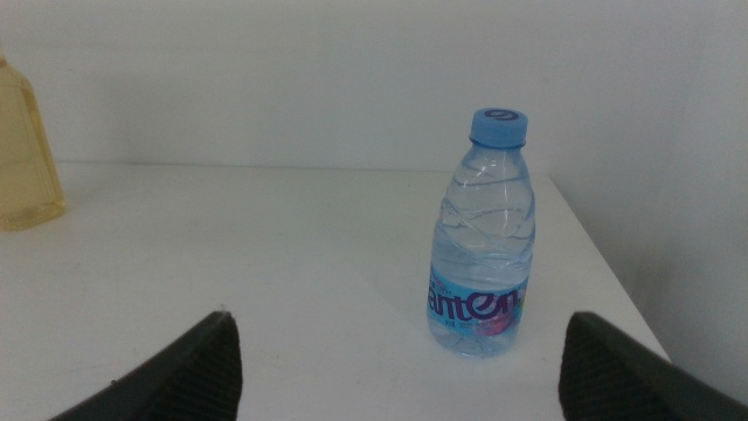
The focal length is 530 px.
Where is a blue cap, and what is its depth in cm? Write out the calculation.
Pixel: (499, 124)
Edge pixels: (472, 123), (525, 132)
Size in pixels = √((525 - 472)² + (132 - 123)²) = 54 px
Actual size ≈ 3.1 cm
Depth = focal length · actual size / size in pixels = 530 · 3.1 / 54 = 30.4 cm
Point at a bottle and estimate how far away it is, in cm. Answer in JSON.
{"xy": [484, 229], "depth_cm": 32.5}
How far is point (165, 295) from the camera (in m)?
0.419
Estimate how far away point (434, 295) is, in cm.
36.0
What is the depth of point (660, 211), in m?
0.673
